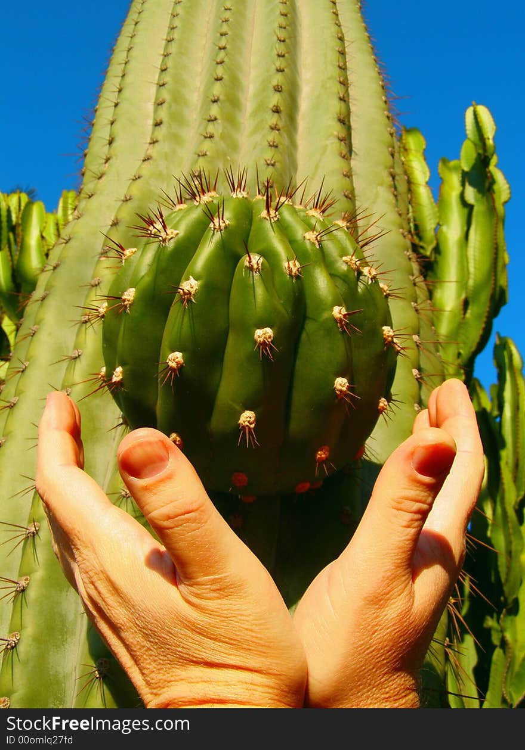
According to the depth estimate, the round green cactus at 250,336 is 23 in from the camera.
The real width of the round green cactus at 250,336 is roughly 7 in.
